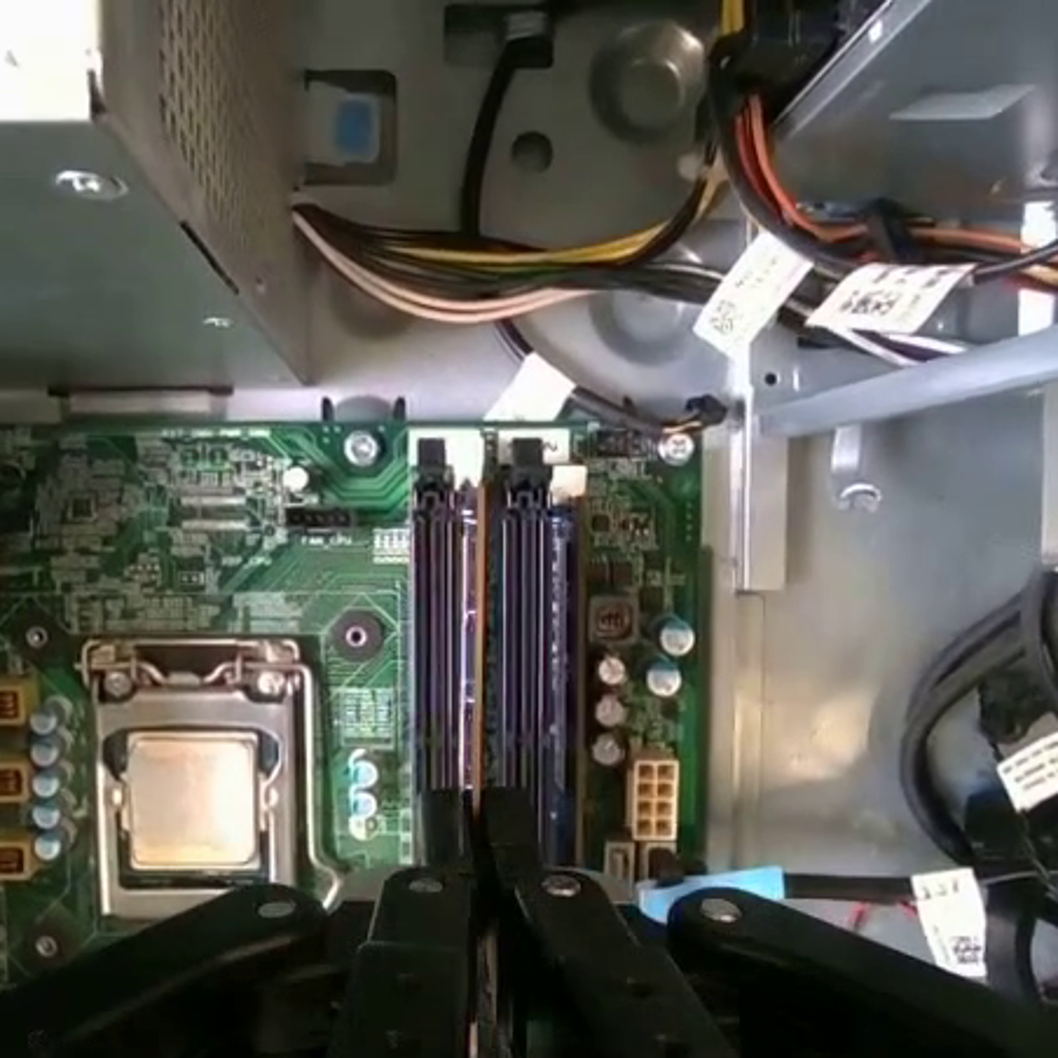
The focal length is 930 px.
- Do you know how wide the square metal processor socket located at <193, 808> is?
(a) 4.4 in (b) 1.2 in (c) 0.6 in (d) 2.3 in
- (b) 1.2 in
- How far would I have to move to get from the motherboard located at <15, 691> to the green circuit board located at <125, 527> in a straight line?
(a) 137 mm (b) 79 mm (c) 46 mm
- (c) 46 mm
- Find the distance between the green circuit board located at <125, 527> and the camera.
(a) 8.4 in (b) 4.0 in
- (a) 8.4 in
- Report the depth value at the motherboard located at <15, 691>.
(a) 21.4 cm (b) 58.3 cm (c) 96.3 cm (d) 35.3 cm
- (a) 21.4 cm
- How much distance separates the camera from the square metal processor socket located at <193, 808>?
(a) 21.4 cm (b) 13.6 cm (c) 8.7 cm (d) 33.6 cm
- (a) 21.4 cm
